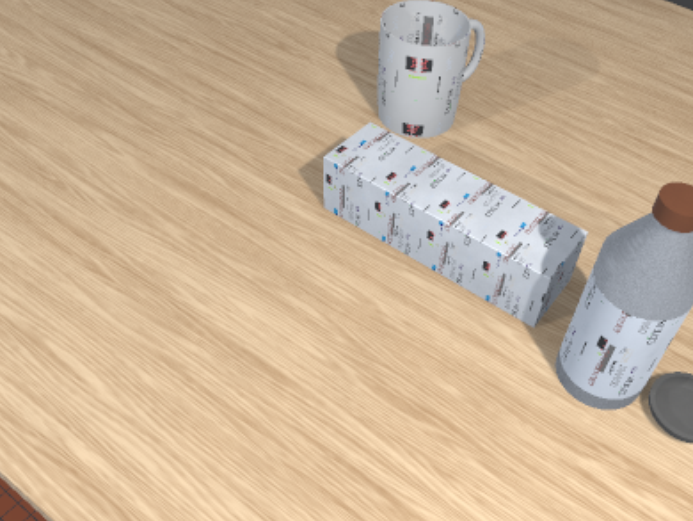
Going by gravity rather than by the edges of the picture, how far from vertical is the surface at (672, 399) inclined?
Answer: 90°
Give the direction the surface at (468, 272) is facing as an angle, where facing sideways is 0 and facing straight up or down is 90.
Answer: 0°
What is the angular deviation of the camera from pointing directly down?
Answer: 43°
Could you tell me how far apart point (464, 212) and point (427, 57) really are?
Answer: 17.6 cm
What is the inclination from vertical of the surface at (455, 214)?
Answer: 89°
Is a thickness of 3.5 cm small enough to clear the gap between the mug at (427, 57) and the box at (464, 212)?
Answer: yep
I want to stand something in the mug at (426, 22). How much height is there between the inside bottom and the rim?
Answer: 10.0 cm
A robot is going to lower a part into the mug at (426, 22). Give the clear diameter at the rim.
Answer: 8.4 cm
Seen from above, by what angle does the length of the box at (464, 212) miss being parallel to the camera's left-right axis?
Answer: 39°
